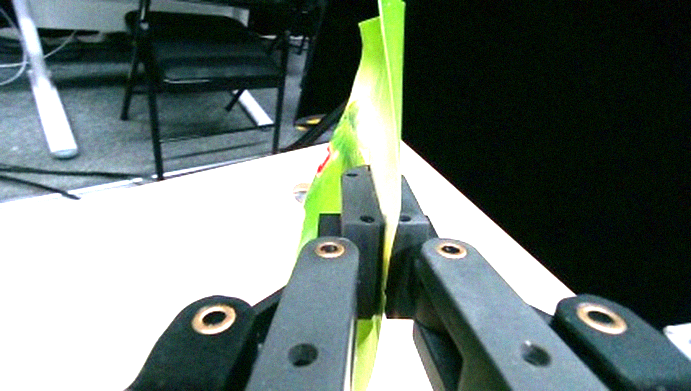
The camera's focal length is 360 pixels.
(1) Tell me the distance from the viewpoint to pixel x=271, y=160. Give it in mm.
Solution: Somewhere near 504 mm.
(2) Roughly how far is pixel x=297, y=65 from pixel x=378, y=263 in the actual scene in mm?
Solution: I'd say 2243 mm.
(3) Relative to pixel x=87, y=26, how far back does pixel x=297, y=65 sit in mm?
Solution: Roughly 879 mm.
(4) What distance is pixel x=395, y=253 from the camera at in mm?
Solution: Approximately 85 mm.
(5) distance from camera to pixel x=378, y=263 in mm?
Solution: Close to 86 mm.
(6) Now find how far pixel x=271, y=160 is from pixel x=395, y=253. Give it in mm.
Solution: 439 mm or so.
